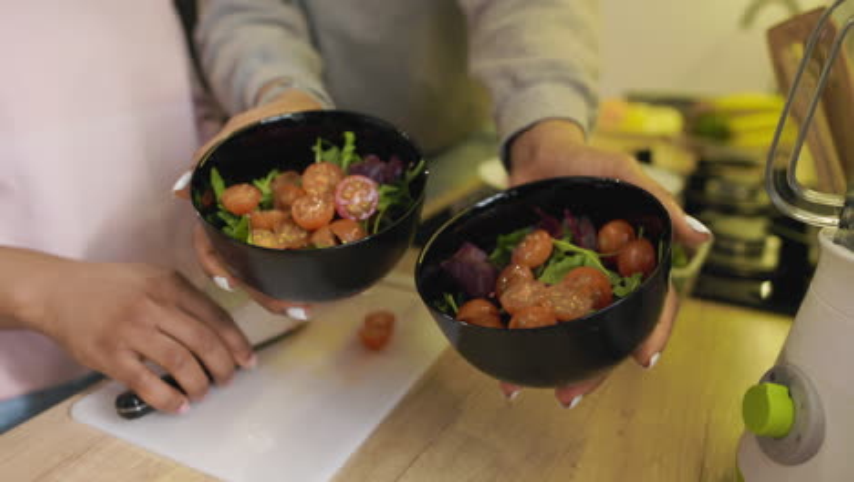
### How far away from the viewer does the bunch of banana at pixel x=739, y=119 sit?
approximately 1.197m

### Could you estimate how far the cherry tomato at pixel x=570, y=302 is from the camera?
approximately 0.531m

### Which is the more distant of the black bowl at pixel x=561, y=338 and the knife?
the knife

